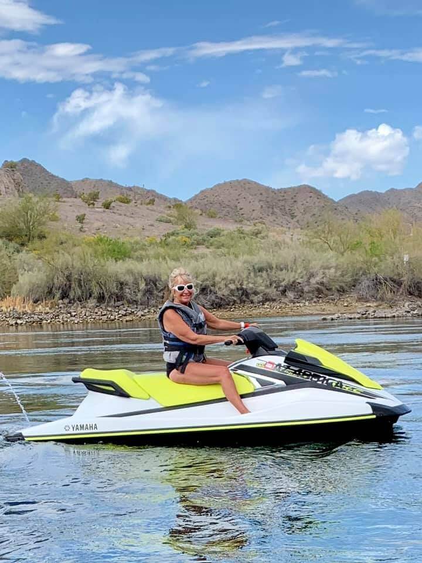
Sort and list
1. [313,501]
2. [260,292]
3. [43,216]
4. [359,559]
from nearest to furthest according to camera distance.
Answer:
[359,559], [313,501], [260,292], [43,216]

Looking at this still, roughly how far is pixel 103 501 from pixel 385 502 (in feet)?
6.97

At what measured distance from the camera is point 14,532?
5.64m

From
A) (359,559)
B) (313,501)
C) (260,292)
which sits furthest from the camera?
(260,292)

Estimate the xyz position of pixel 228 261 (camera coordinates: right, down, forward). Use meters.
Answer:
(0.83, -0.91, 38.09)

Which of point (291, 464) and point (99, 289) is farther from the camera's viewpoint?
point (99, 289)

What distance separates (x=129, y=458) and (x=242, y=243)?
44.0 m

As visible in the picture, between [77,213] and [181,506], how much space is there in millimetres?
70840

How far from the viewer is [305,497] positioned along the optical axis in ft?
20.1

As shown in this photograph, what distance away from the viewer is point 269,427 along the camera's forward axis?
7582 millimetres

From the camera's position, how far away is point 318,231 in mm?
46844

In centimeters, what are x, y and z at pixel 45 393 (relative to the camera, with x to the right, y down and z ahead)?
(-246, 166, 1223)

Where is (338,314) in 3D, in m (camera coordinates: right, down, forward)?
(4.75, 1.21, 30.67)

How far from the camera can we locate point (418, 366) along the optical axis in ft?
44.7

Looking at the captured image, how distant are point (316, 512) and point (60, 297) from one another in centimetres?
3187

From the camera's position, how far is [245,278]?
36.2m

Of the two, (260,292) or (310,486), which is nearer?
(310,486)

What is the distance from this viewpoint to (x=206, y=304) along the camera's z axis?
34.7 metres

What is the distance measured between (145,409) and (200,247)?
4946cm

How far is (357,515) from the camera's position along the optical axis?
5684 millimetres

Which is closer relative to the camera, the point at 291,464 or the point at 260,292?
the point at 291,464

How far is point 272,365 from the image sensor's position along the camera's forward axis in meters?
7.96

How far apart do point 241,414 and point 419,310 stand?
24.4m
